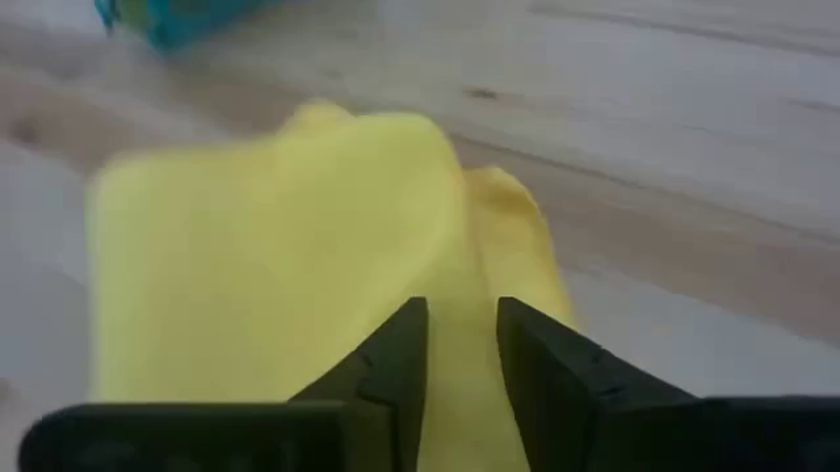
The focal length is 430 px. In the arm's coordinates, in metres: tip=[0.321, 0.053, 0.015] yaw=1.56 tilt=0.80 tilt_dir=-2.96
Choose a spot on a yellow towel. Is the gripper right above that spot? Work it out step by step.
Yellow towel: at (269, 237)
Going straight down, the gripper lands at: (465, 318)
Gap right in the picture ≈ -0.065 m
Gap up in the picture ≈ 0.030 m
Picture right, in the arm's axes = (cos(yaw), sin(yaw)) = (cos(1.56), sin(1.56)) = (0.011, 1.000)
Picture up, in the arm's axes = (-sin(yaw), cos(yaw)) = (-1.000, 0.011)
Move = gap right * picture right + gap up * picture up = -0.065 * (0.011, 1.000) + 0.030 * (-1.000, 0.011) = (-0.031, -0.065) m
Target = tip + move = (0.321, 0.053) + (-0.031, -0.065) = (0.290, -0.012) m
Distance to move = sqrt((-0.031)^2 + (-0.065)^2) = 0.072 m
Lined up (within 0.02 m)? 0.072 >= 0.02, so no
